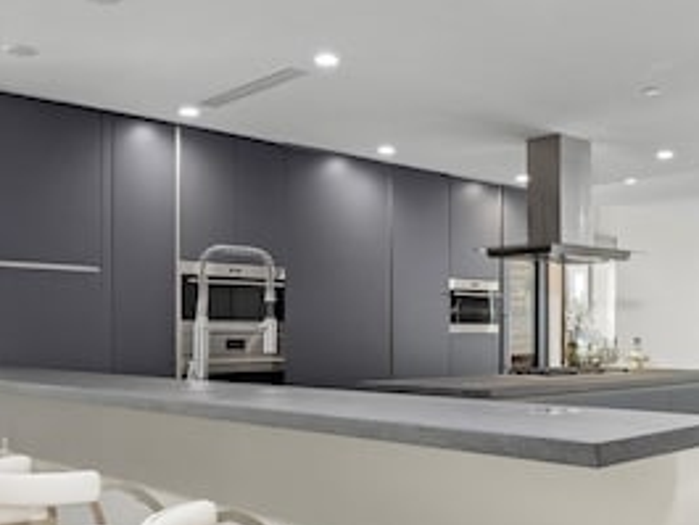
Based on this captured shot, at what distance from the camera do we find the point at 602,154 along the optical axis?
19.2 feet

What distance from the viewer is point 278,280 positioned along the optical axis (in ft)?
18.5

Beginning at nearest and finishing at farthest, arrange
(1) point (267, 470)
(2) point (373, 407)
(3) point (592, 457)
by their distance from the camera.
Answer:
(3) point (592, 457) → (2) point (373, 407) → (1) point (267, 470)

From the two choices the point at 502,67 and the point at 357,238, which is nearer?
the point at 502,67

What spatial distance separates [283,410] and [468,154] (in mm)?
4273

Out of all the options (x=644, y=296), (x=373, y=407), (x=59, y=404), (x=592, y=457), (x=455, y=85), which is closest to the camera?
(x=592, y=457)

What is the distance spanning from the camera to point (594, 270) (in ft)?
26.2

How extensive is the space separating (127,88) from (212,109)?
526mm

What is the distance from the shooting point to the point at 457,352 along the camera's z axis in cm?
655

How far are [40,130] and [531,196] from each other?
2797 mm

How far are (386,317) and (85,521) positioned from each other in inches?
118

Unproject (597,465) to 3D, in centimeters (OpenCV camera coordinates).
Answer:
(37, 30, 122)

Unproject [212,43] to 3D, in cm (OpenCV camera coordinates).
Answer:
(-55, -90, 383)

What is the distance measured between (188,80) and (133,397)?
2.38 m

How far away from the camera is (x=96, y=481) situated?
2.19 meters

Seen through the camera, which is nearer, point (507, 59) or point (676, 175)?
point (507, 59)

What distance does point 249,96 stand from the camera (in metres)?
4.65

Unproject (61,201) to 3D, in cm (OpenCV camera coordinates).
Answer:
(-148, -30, 484)

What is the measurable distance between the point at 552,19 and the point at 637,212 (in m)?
6.06

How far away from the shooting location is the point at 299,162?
19.0 feet

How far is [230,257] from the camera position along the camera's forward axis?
5.50 m

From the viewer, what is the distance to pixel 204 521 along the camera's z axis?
1607 millimetres
